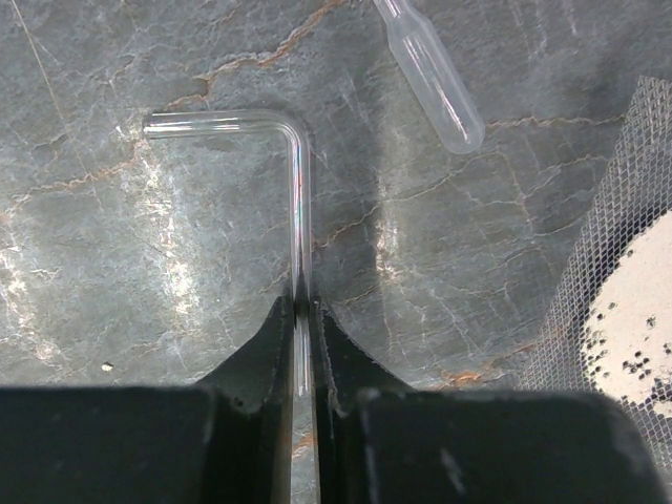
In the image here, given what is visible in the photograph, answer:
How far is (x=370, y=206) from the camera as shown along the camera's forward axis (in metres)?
0.141

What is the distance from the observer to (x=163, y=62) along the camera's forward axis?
0.406 ft

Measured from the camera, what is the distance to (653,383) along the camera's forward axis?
16.9cm

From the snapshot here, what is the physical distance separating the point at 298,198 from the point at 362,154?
0.023m

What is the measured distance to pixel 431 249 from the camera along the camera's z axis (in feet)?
0.484

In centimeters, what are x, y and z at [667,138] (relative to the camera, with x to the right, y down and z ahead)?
(9.5, -3.3, 13.6)

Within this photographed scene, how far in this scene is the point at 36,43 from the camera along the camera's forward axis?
120 mm

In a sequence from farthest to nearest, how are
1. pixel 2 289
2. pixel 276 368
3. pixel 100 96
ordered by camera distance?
1. pixel 2 289
2. pixel 100 96
3. pixel 276 368

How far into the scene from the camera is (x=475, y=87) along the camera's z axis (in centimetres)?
13.1

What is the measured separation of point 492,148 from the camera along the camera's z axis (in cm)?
13.7

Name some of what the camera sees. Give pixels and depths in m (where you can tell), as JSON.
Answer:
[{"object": "pipette", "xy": [432, 78], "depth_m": 0.128}, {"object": "counter", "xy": [75, 231], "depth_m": 0.140}, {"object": "mesh", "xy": [642, 210]}, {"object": "bent tube", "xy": [298, 189], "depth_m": 0.138}]

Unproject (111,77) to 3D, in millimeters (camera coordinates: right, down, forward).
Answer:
(-64, -50, 124)

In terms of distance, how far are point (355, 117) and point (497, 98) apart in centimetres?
4.0

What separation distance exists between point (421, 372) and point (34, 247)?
0.138m

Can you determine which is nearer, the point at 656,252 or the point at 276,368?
the point at 276,368

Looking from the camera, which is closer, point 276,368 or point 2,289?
point 276,368

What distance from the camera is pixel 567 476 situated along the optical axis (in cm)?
3.1

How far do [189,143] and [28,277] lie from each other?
0.073 m
